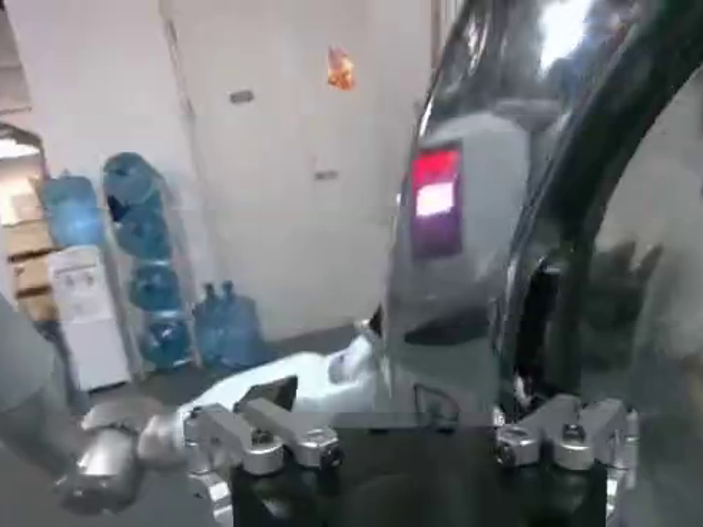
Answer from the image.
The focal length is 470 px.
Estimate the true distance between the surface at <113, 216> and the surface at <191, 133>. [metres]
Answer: 0.71
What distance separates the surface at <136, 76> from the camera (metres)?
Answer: 2.97
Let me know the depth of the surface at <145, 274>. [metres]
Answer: 3.08
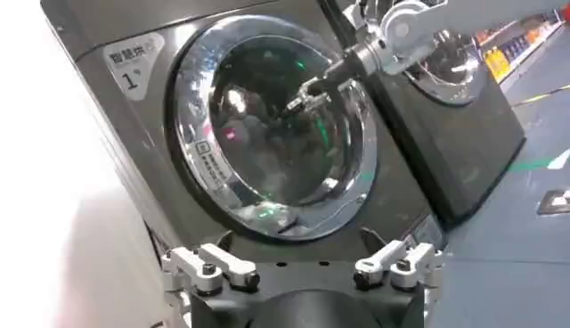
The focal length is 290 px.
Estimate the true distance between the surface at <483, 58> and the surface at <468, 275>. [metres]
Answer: 0.88
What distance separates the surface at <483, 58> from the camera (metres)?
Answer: 1.14
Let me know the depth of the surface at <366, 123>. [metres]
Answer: 0.77
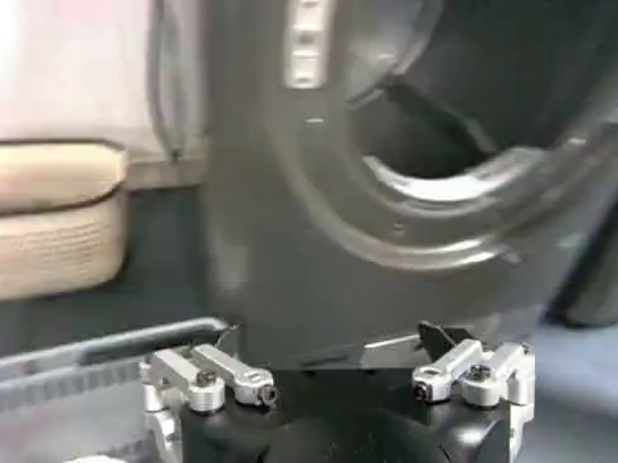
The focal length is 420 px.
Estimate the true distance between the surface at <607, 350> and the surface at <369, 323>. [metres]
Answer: 0.55
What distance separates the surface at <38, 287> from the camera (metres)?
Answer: 0.83
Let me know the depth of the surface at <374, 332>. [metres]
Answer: 0.64
